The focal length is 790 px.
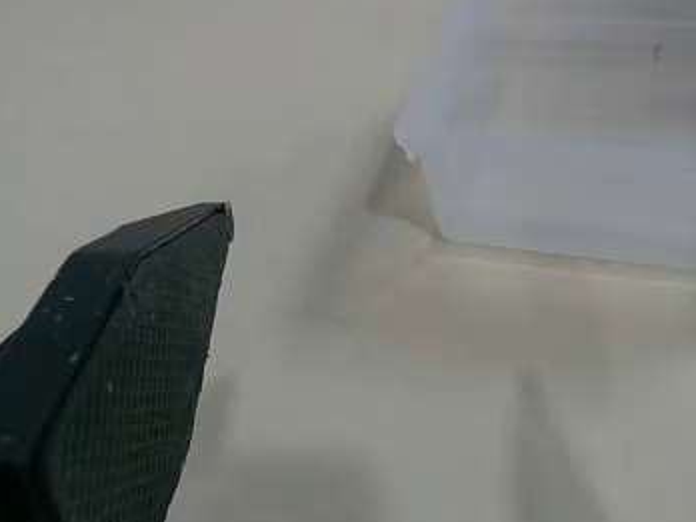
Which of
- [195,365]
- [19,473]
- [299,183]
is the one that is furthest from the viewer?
[299,183]

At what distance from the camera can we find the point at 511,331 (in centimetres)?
22.1

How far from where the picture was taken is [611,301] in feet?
0.72

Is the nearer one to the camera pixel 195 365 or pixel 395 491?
pixel 195 365

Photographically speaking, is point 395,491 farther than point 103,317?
Yes

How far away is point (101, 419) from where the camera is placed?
7.0 centimetres

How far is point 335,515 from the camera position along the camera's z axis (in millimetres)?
196

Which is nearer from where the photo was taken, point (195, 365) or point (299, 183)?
point (195, 365)

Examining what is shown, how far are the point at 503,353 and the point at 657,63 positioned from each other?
13.7 centimetres

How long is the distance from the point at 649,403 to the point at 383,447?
68 millimetres

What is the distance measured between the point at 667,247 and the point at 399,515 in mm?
105

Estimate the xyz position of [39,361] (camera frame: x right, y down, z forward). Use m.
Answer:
(-0.025, 0.008, 0.068)

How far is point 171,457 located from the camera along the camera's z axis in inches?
3.35

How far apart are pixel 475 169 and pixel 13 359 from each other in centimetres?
18.3

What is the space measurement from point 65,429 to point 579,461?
151mm

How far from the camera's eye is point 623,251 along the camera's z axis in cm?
22.5

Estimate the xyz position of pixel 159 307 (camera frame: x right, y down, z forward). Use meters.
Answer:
(-0.019, 0.004, 0.082)

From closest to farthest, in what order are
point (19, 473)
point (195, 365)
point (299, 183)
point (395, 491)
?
point (19, 473), point (195, 365), point (395, 491), point (299, 183)

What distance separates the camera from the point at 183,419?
8.9cm

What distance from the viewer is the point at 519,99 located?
28.2 cm

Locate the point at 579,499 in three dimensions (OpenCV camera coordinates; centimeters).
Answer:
(5.4, 5.5, 18.4)

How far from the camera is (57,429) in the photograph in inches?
2.52
